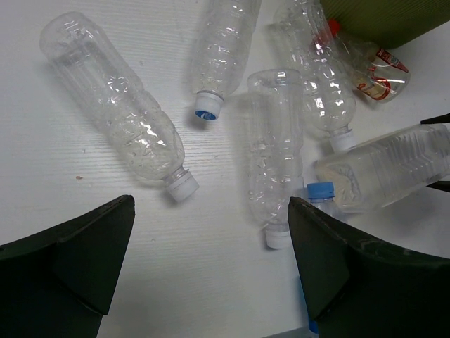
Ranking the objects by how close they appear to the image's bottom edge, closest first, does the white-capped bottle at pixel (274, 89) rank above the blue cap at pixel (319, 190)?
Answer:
no
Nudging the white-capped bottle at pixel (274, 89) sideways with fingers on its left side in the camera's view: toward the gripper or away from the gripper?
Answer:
away from the gripper
